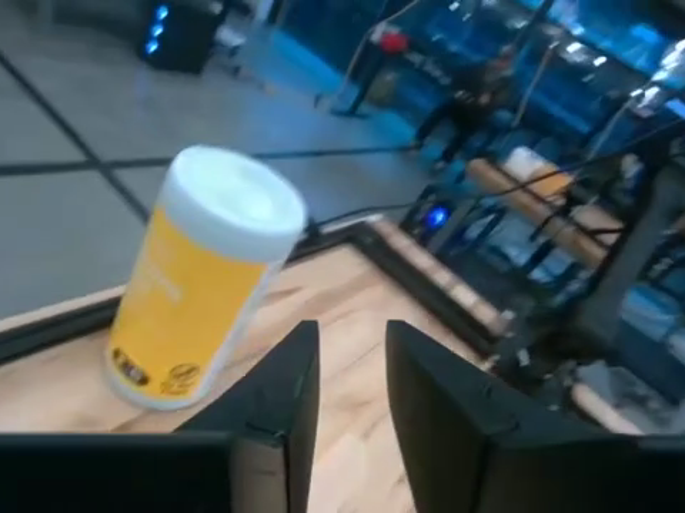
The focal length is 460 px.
the surface at (328,168) distance to camera (m) = 3.38
the surface at (124,81) depth (from camera) (m) = 2.81
measured depth of the surface at (551,342) (m) = 0.70
dist the surface at (350,382) to the surface at (3,294) (m) = 1.24
deeper object, the surface at (338,99) vs the surface at (173,191) = surface at (338,99)
the surface at (350,382) depth (m) = 0.56
